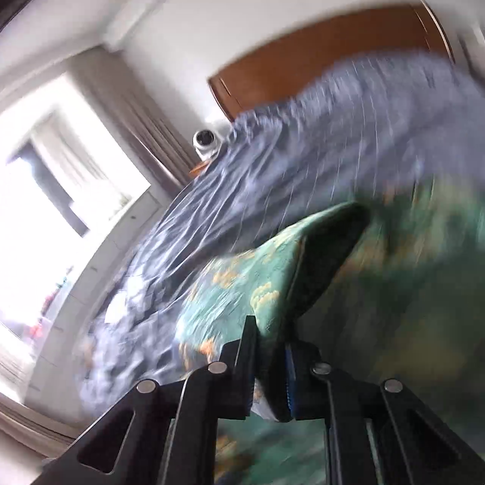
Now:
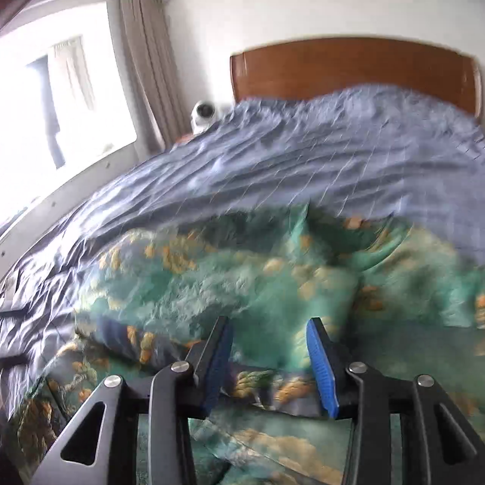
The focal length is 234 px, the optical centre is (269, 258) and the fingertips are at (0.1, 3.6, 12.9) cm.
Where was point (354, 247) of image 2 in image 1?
[397, 215]
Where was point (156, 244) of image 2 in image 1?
[227, 267]
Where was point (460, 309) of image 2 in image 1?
out of view
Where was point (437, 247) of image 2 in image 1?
[459, 189]
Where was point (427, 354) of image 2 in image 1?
[471, 278]
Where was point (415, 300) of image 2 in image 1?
[455, 237]
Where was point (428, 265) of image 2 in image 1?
[457, 206]
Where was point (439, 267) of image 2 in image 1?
[466, 204]
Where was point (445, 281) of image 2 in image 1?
[473, 213]
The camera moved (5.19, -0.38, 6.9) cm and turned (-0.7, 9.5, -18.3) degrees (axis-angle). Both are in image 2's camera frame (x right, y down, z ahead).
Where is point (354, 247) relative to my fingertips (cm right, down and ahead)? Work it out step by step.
Match in image 1: (397, 215)
Lens distortion: too large to triangulate
Depth ≈ 28.6 cm
Right of the camera ≈ 10.8 cm
Down from the camera ≈ -1.4 cm
From the fingertips = (right, down, depth) - fingertips = (10.8, -1.4, 28.6) - (0.1, 3.6, 12.9) = (10.7, -5.0, 15.7) cm
If I closed now, would that point be between the fingertips? no
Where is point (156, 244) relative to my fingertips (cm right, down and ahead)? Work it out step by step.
Match in image 1: (227, 267)
Lens distortion: too large to triangulate
Depth ≈ 30.6 cm
Right of the camera ≈ -16.3 cm
Down from the camera ≈ -1.9 cm
From the fingertips = (right, down, depth) - fingertips = (-16.3, -1.9, 30.6) - (0.1, 3.6, 12.9) = (-16.4, -5.5, 17.7) cm
If I closed now, would that point be between the fingertips? no
